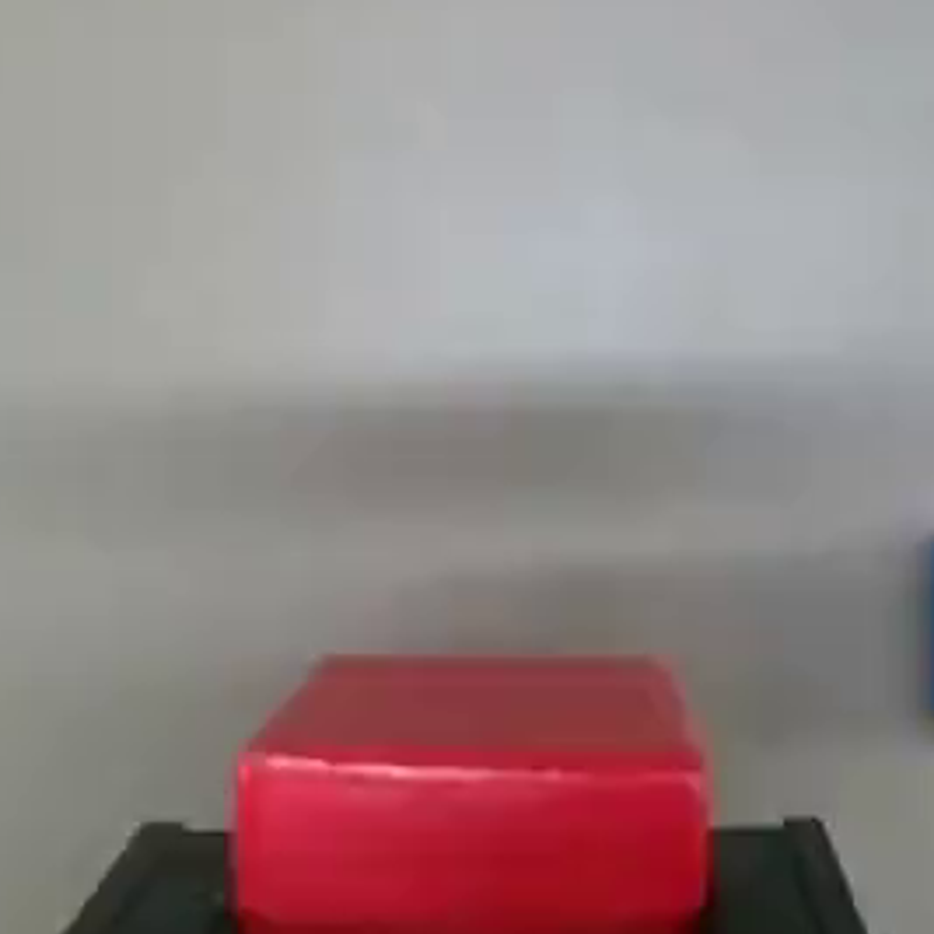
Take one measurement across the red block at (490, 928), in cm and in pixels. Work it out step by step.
Real size ≈ 4.2 cm
Edge pixels: (239, 928), (694, 928)
Size in pixels = 694 - 239 = 455 px
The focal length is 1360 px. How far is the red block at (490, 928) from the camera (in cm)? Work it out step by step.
Distance from the camera = focal length · real size / size in pixels = 1360 · 4.2 / 455 = 12.6 cm
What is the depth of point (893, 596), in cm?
34.3
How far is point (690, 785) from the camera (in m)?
0.12
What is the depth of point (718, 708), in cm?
34.5
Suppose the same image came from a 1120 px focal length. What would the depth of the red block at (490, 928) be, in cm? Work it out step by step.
Distance from the camera = focal length · real size / size in pixels = 1120 · 4.2 / 455 = 10.3 cm
